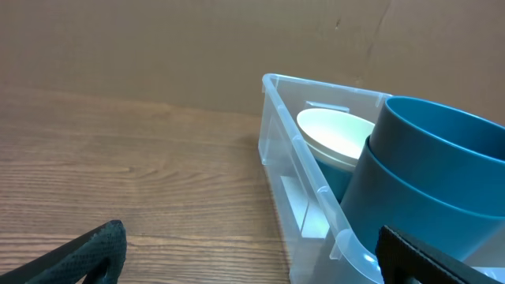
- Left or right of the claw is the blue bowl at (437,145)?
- Pretty sure it's right.
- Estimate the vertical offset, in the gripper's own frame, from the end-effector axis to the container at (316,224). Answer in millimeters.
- The gripper should go 90mm down.
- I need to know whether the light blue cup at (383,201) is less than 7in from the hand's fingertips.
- Yes
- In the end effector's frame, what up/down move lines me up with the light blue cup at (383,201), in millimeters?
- Shift 34mm down.
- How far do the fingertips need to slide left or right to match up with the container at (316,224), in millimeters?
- Best guess: 56mm to the right.
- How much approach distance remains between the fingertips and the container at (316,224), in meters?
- 0.099m from the fingertips.
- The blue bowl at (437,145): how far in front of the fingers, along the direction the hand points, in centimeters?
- Roughly 4.8cm ahead of the tips.
